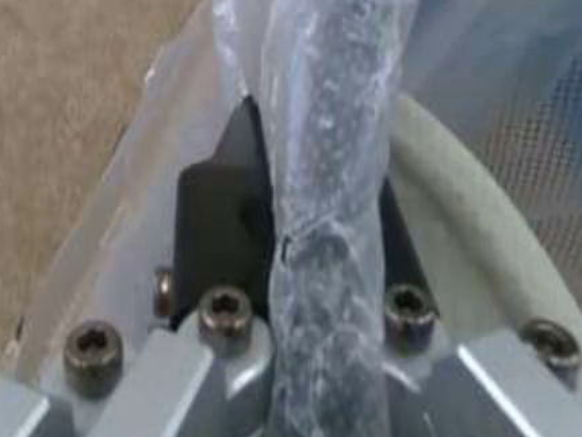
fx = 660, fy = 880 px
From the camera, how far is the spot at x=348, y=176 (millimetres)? 94 millimetres.
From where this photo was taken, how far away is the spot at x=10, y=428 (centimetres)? 8 centimetres.
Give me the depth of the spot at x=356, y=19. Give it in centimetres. 9 centimetres.
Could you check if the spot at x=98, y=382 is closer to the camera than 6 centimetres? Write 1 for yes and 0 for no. 0
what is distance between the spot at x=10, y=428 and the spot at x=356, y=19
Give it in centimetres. 6 centimetres.
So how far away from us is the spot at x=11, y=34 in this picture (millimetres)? 557 millimetres.
